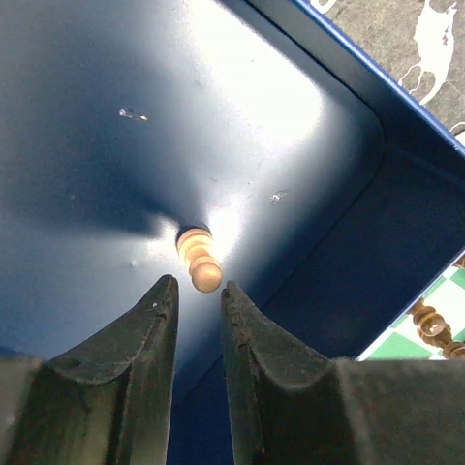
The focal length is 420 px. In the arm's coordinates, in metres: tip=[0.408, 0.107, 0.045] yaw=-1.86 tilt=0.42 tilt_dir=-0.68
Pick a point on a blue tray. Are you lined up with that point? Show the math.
Blue tray: pixel (39, 131)
Where the gripper would land: (198, 286)
Offset right in the picture ≈ -0.050 m
Offset up in the picture ≈ 0.051 m
Picture right, in the arm's axes = (cos(yaw), sin(yaw)) = (cos(-1.86), sin(-1.86)) = (-0.285, -0.958)
Picture up, in the arm's axes = (-sin(yaw), cos(yaw)) = (0.958, -0.285)
Move = offset right * picture right + offset up * picture up = -0.050 * (-0.285, -0.958) + 0.051 * (0.958, -0.285) = (0.063, 0.033) m
Goal = tip + move = (0.408, 0.107) + (0.063, 0.033) = (0.471, 0.140) m
Distance to move = sqrt(0.063^2 + 0.033^2) = 0.071 m
Lined up (within 0.02 m)? 0.071 >= 0.02, so no
